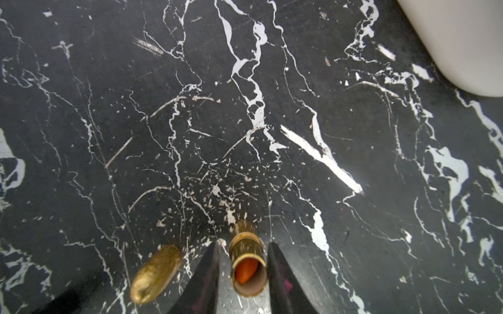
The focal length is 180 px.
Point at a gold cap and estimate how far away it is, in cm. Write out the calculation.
Position in the image: (155, 275)
Edge pixels: (144, 265), (167, 284)
Size in pixels = √((167 − 144)² + (284 − 265)²) = 30 px
True size ≈ 1.8 cm
Depth = focal length × true size ÷ size in pixels = 180 × 1.8 ÷ 30 = 10.8 cm
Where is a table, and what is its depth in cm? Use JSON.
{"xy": [272, 81], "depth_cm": 14.7}
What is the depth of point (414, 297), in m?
0.132
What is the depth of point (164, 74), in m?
0.143
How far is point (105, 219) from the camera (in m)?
0.127
